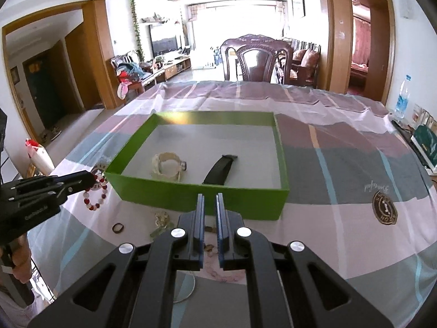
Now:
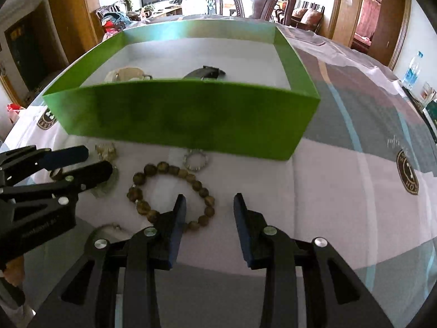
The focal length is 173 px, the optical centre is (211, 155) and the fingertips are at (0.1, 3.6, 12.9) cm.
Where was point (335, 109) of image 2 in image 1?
[319, 172]
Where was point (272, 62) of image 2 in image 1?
[271, 142]
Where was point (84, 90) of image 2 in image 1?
[143, 180]
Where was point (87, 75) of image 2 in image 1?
[132, 154]
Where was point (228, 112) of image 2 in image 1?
[240, 199]
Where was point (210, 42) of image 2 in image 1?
[223, 128]
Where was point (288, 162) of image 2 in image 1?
[277, 221]
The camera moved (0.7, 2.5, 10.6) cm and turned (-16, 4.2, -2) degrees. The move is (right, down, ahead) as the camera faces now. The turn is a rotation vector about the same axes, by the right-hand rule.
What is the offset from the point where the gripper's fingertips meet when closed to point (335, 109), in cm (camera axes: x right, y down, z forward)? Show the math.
Match in image 1: (319, 172)
Lens distortion: too large to triangulate
Depth by eye ≈ 19.6 cm
Right of the camera ≈ 18.1 cm
Down from the camera ≈ -6.6 cm
From the fingertips = (right, down, depth) − fingertips = (18.1, -6.6, 19.6) − (0.1, 3.6, 12.9) = (18.0, -10.2, 6.7) cm
Would closing now pinch that exact spot? no
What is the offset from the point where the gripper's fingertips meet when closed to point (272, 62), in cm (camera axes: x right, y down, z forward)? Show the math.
Match in image 1: (271, 142)
Lens distortion: too large to triangulate
Depth by eye ≈ 23.8 cm
Right of the camera ≈ 10.0 cm
Down from the camera ≈ -15.1 cm
From the fingertips = (right, down, depth) − fingertips = (10.0, -15.1, 23.8) − (0.1, 3.6, 12.9) = (9.9, -18.7, 10.9) cm
Would closing now pinch that exact spot? no
